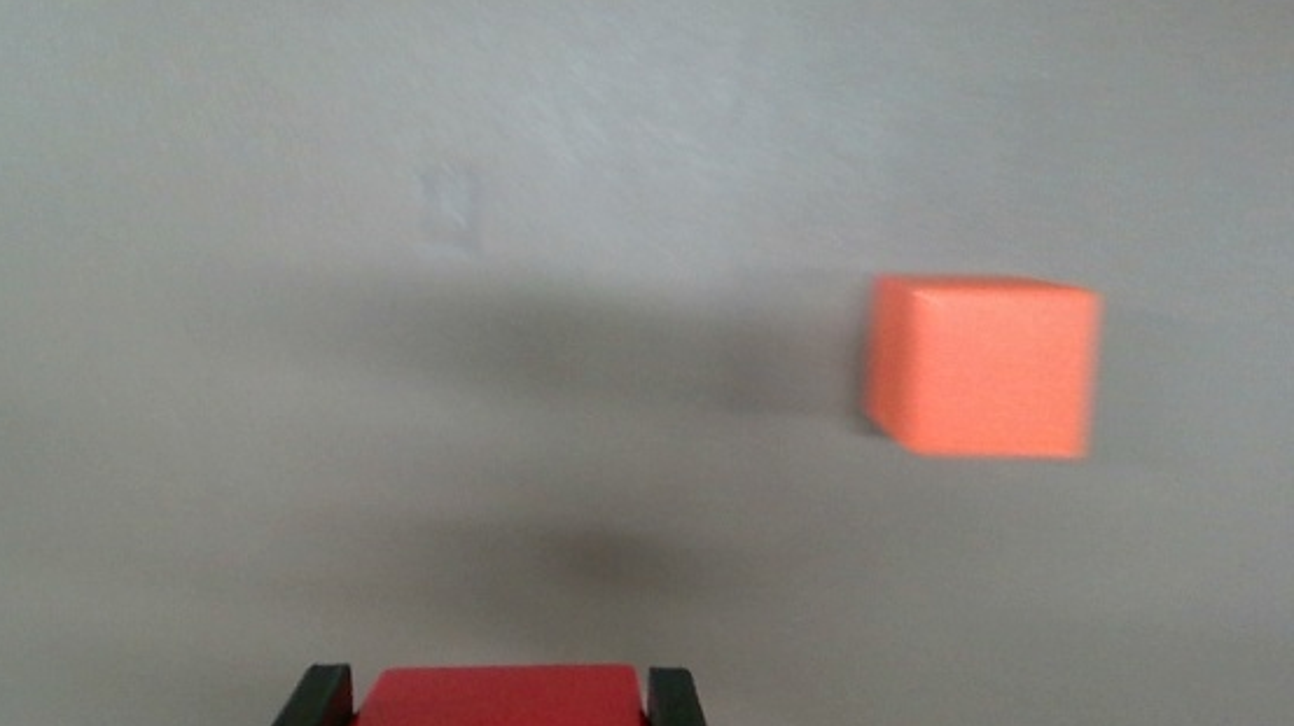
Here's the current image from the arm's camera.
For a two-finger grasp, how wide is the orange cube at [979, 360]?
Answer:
about 6.5 cm
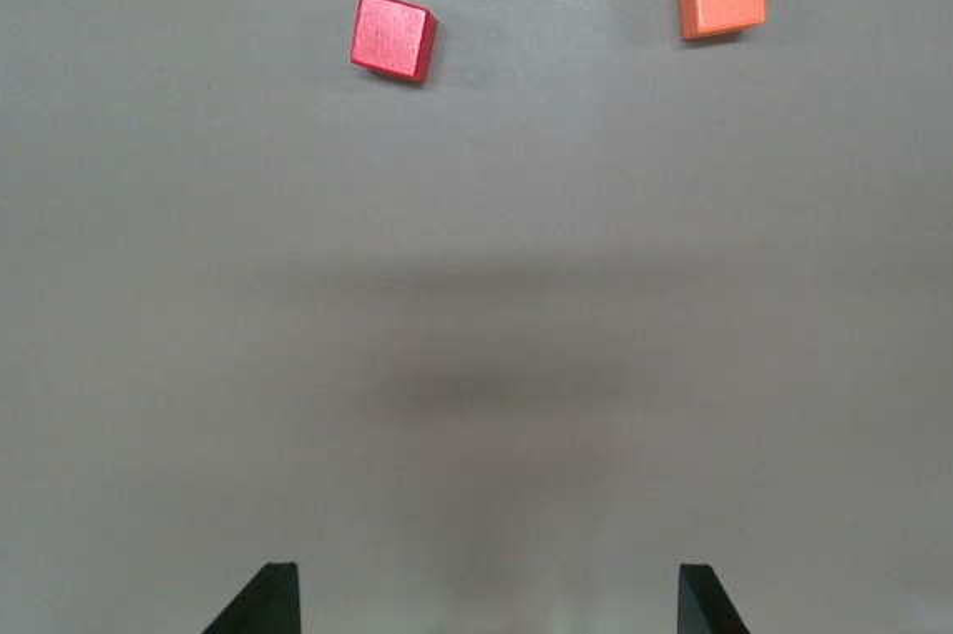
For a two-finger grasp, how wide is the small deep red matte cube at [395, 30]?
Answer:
about 5.6 cm
